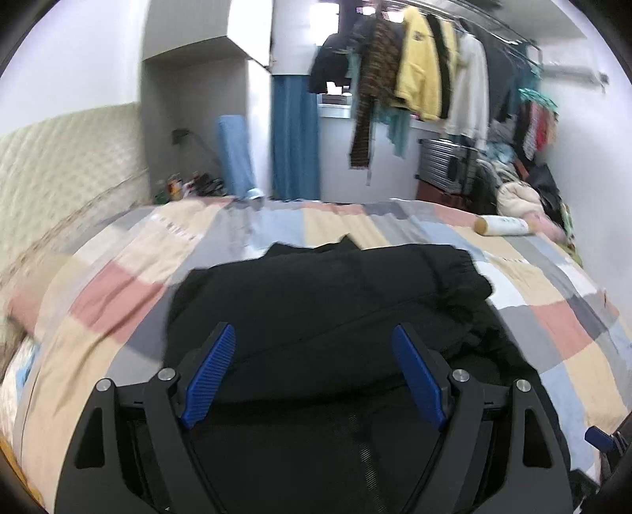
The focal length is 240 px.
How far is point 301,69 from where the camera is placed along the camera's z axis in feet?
4.88

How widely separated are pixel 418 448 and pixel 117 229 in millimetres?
805

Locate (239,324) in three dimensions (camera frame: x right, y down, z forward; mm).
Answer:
(-73, 64, 230)

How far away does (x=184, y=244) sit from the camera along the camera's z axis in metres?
0.59

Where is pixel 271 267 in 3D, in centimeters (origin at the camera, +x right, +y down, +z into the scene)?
(-4.8, 0.8, 27.8)

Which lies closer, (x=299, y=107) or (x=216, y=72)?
(x=216, y=72)

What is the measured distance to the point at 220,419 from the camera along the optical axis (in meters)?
0.21

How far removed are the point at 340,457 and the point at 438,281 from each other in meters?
0.23

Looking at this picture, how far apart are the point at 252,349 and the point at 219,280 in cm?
9.2

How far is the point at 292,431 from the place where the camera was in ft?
0.68

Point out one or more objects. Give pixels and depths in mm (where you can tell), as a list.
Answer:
- quilted headboard (59, 165)
- patchwork bedcover (553, 316)
- black jacket (335, 300): 249 mm

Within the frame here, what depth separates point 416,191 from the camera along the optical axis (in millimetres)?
2212

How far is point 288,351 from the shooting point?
216 mm

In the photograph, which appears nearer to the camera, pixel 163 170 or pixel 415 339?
pixel 415 339

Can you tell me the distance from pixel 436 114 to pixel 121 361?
1439 millimetres

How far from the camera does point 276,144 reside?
186.0 centimetres

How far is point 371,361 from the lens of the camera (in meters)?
0.23

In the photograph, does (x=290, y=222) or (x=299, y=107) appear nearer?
(x=290, y=222)
